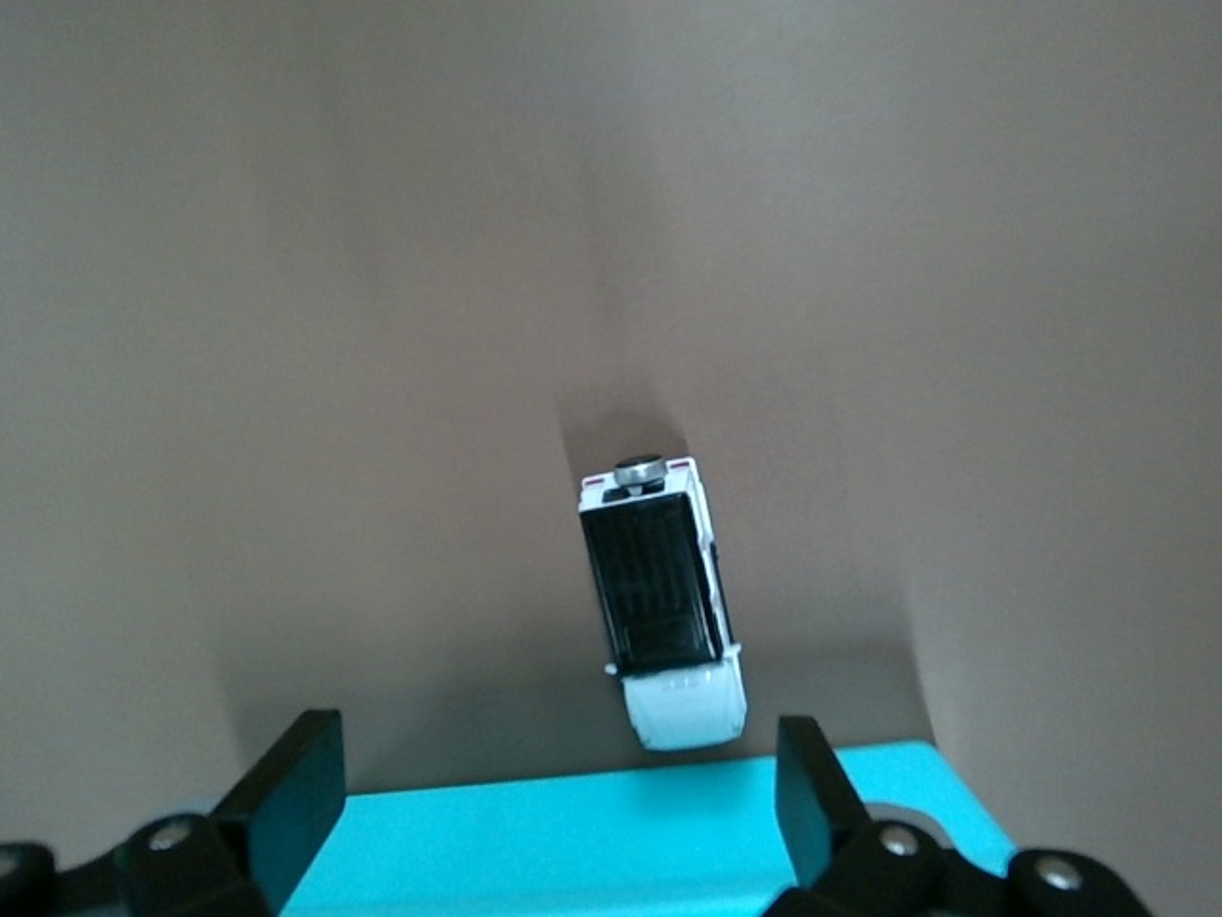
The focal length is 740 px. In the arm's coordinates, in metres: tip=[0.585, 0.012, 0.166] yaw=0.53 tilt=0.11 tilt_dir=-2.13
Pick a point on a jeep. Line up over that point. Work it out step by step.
Jeep: at (663, 604)
Where the gripper would land: (617, 560)
Error right in the picture ≈ 0.019 m
Error up in the picture ≈ -0.018 m
Picture right, in the arm's axes = (cos(yaw), sin(yaw)) = (cos(0.53), sin(0.53)) = (0.863, 0.506)
Picture up, in the arm's axes = (-sin(yaw), cos(yaw)) = (-0.506, 0.863)
Move = error right × picture right + error up × picture up = 0.019 × (0.863, 0.506) + (-0.018) × (-0.506, 0.863) = (0.026, -0.006) m
New position = tip + move = (0.585, 0.012) + (0.026, -0.006) = (0.611, 0.006) m
Distance to move = √(0.026² + (-0.006)²) = 0.027 m
Already lined up (within 0.02 m)? 0.027 ≥ 0.02, so no
